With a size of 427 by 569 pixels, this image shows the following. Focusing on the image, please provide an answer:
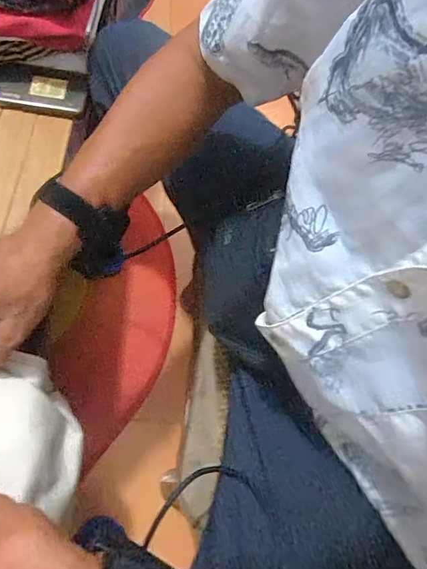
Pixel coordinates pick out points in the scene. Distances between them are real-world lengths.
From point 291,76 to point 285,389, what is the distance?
0.930ft

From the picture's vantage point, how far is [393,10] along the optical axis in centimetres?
17.9

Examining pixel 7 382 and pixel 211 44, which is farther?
pixel 7 382

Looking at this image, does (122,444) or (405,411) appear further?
(122,444)

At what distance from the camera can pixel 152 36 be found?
502mm

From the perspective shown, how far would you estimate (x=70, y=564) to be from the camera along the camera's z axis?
0.27 meters

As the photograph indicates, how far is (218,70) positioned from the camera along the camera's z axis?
12.07 inches

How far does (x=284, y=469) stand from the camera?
16.29 inches

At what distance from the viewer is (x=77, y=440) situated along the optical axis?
42.1 cm

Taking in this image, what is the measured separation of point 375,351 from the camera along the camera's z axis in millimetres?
277

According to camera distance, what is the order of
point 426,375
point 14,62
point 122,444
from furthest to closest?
1. point 122,444
2. point 14,62
3. point 426,375

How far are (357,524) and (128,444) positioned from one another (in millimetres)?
442

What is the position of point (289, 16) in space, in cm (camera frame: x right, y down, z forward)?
(4.8, -17.2, 24.8)

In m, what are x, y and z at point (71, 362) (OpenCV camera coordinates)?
(-0.264, 0.134, 0.751)

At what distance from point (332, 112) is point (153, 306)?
0.66 m

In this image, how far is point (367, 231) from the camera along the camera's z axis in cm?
24.4

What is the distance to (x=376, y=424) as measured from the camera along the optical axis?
30.0cm

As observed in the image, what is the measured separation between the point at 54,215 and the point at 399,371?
0.25 meters

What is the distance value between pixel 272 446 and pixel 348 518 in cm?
7.1

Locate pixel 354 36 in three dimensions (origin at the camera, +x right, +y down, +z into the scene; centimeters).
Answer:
(6.9, -12.5, 20.1)

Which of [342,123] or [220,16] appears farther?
[220,16]

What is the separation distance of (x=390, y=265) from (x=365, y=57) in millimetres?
109

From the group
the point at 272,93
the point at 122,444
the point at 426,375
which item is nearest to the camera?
the point at 426,375
